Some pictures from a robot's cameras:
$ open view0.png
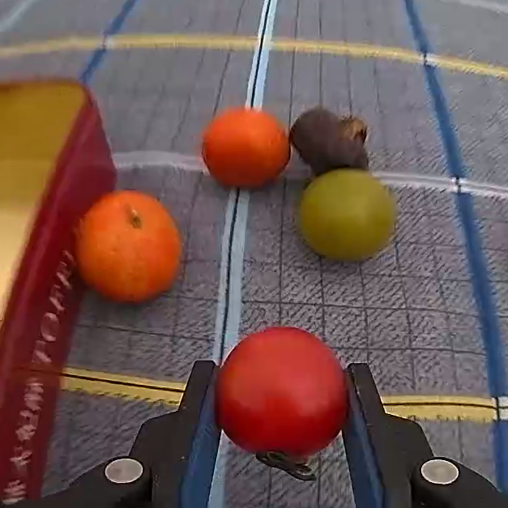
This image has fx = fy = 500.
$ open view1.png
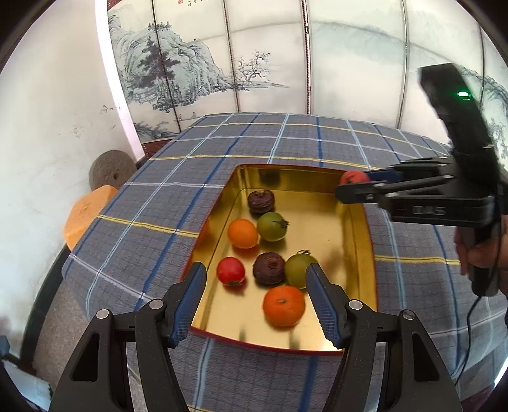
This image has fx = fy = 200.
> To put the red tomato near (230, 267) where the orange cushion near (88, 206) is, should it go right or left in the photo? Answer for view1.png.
left
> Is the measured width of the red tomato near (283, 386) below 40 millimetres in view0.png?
yes
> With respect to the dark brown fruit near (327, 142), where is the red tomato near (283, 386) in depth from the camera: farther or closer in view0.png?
closer
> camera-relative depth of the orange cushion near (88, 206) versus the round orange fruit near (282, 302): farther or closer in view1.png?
farther
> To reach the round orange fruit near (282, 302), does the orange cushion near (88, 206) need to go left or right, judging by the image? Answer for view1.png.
right
